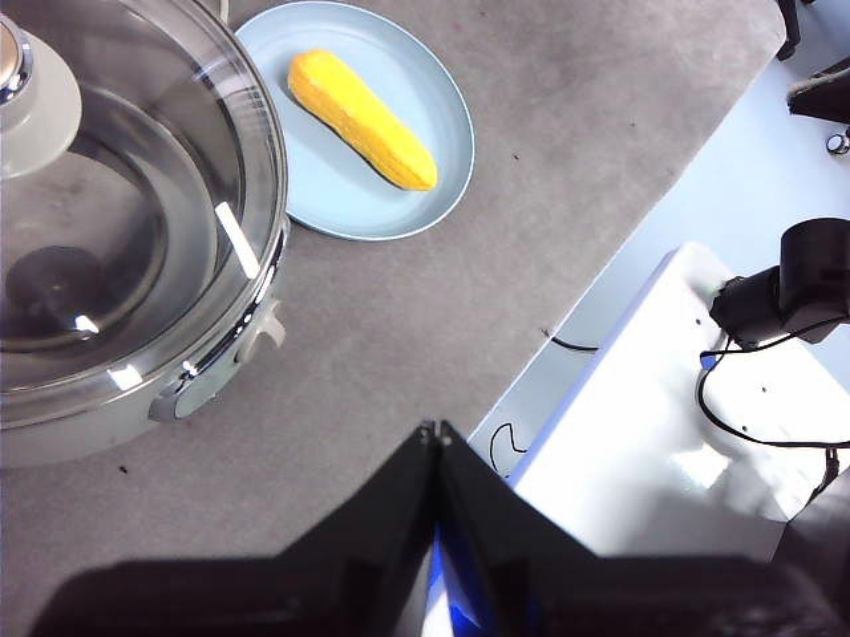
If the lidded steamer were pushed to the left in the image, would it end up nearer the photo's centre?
no
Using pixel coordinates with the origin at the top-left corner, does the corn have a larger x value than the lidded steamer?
yes
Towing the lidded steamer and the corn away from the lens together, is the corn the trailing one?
no
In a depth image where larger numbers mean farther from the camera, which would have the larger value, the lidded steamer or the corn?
the corn
